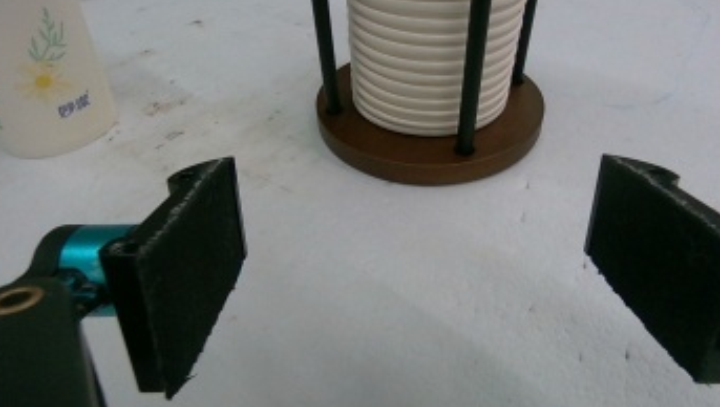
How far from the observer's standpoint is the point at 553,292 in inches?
5.68

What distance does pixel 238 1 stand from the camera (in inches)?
13.99

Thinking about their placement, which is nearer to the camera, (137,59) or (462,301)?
(462,301)

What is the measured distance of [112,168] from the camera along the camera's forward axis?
20.7 cm

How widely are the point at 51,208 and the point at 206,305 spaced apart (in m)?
0.14

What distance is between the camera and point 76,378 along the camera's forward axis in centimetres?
5.2

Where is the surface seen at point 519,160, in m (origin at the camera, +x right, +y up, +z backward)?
(0.068, 0.018, -0.192)

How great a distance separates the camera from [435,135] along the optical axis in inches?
7.42

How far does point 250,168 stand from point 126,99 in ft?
0.34

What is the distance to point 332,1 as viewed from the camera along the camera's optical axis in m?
0.34

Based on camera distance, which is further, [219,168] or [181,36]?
[181,36]

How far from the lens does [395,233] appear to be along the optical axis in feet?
0.55

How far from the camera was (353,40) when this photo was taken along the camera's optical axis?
0.18m

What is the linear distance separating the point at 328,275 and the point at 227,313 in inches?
1.35

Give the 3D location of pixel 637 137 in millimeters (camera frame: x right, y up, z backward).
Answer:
(125, 30, -200)

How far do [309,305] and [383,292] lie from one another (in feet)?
0.08

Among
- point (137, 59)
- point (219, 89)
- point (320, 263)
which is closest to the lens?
point (320, 263)

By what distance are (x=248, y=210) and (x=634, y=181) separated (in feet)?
0.44

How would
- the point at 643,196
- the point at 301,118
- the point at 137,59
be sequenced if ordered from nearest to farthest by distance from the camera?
the point at 643,196 → the point at 301,118 → the point at 137,59

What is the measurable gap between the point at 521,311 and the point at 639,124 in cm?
12.6

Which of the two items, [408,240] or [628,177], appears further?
[408,240]

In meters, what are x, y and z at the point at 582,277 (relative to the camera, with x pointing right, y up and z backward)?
(0.074, -0.025, -0.147)

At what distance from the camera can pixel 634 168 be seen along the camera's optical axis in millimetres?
90
